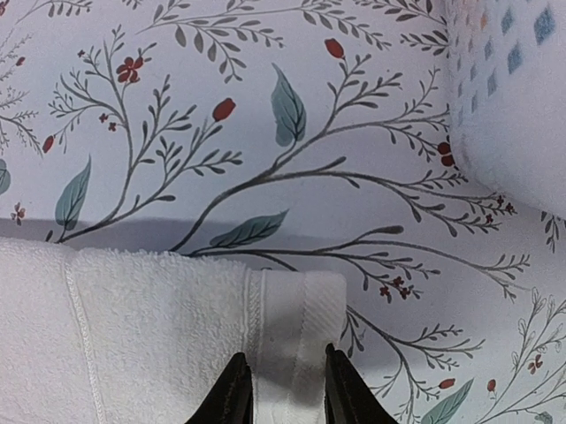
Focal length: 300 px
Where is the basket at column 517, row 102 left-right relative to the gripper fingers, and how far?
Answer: 48 millimeters to the right
